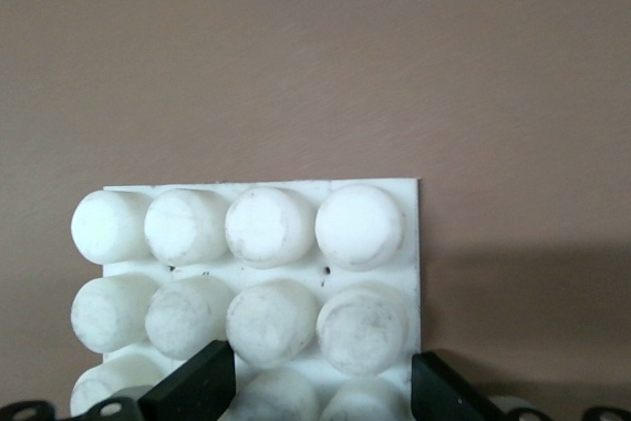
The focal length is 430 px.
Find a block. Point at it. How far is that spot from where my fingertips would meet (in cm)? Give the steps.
Where the fingertips would meet: pixel (328, 352), depth ≈ 16.4 cm
Block: pixel (299, 271), depth ≈ 15.2 cm
Ahead = object depth - fingertip depth = 15.2 - 16.4 = -1.2 cm
Right of the fingertips ≈ -1.0 cm
Down from the fingertips ≈ -3.3 cm
Total distance = sqrt(ahead^2 + right^2 + down^2) = sqrt((-1.2)^2 + (-1.0)^2 + (-3.3)^2) = 3.7 cm
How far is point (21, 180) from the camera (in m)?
0.193
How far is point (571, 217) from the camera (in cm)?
13.5
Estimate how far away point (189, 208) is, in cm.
14.5
